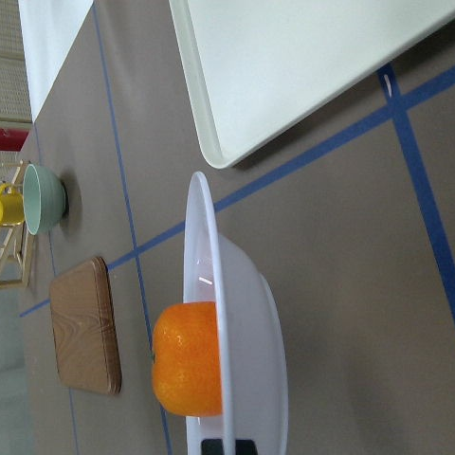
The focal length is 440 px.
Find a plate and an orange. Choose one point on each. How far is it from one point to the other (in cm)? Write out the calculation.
Plate: at (221, 274), depth: about 16.8 cm
Orange: at (185, 334), depth: about 20.6 cm
Difference across the image: about 3.5 cm
Depth difference = 20.6 - 16.8 = 3.8 cm
Straight-line distance = sqrt(difference across the image^2 + depth difference^2) = sqrt(3.5^2 + 3.8^2) = 5.2 cm
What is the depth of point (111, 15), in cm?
62.2
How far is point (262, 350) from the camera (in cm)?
16.5
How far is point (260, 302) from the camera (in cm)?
17.7
